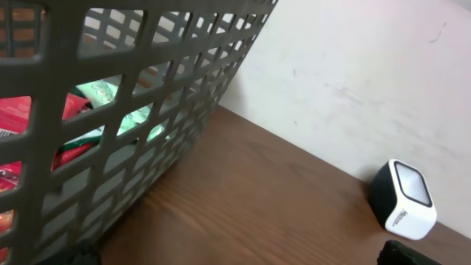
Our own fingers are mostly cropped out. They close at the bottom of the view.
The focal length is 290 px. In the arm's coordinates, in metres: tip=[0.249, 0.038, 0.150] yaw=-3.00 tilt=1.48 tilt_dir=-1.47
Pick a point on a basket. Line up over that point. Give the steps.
Basket: pixel (173, 46)
Spot straight below the gripper: below the image
Gap right in the image ≈ -0.048 m
Gap up in the image ≈ 0.074 m
Image right, in the arm's axes = (cos(yaw), sin(yaw)) = (cos(-3.00), sin(-3.00)) = (-0.990, -0.141)
Image up, in the arm's axes = (-sin(yaw), cos(yaw)) = (0.141, -0.990)
Move = gap right × image right + gap up × image up = -0.048 × (-0.990, -0.141) + 0.074 × (0.141, -0.990) = (0.058, -0.066) m
Goal = tip + move = (0.249, 0.038) + (0.058, -0.066) = (0.307, -0.028) m
Distance to move = √(0.058² + (-0.066)²) = 0.088 m
Lined up before the move (within 0.02 m)? 0.088 ≥ 0.02, so no
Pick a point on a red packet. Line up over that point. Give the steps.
Red packet: pixel (4, 117)
Spot straight below the gripper: below the image
Gap right in the image ≈ -0.163 m
Gap up in the image ≈ 0.146 m
Image right, in the arm's axes = (cos(yaw), sin(yaw)) = (cos(-3.00), sin(-3.00)) = (-0.990, -0.141)
Image up, in the arm's axes = (-sin(yaw), cos(yaw)) = (0.141, -0.990)
Move = gap right × image right + gap up × image up = -0.163 × (-0.990, -0.141) + 0.146 × (0.141, -0.990) = (0.182, -0.122) m
Goal = tip + move = (0.249, 0.038) + (0.182, -0.122) = (0.431, -0.084) m
Distance to move = √(0.182² + (-0.122)²) = 0.219 m
Lined up before the move (within 0.02 m)? 0.219 ≥ 0.02, so no
